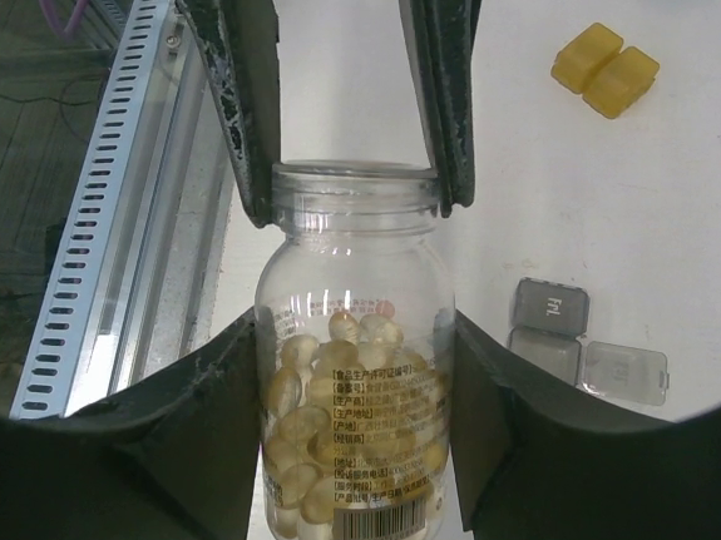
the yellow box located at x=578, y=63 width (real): 28 millimetres
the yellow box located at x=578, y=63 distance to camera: 328 millimetres
